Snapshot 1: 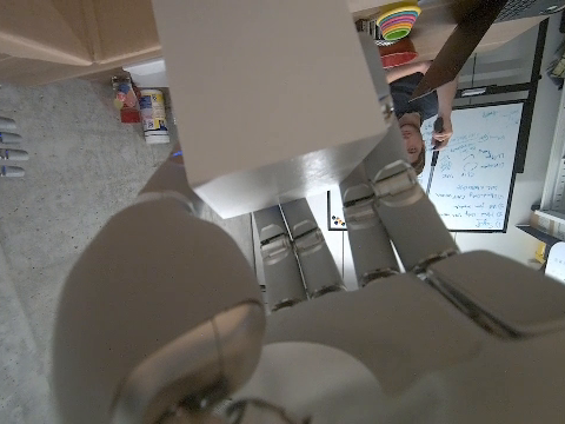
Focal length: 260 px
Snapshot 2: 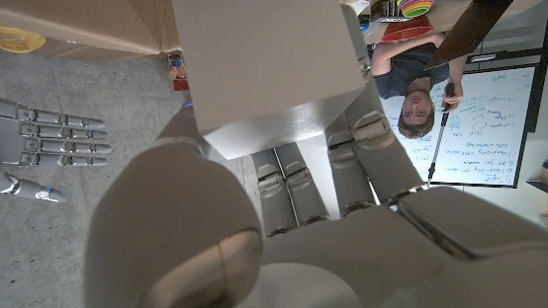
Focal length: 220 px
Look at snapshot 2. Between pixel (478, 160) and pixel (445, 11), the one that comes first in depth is pixel (445, 11).
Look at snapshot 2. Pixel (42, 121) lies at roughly 12.6 inches from the camera.
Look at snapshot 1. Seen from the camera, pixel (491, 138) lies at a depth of 71.2 inches.
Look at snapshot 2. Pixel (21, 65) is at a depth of 23.9 inches.
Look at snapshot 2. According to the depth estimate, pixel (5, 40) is 15.5 inches from the camera.
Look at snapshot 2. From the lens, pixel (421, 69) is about 54.2 inches away.
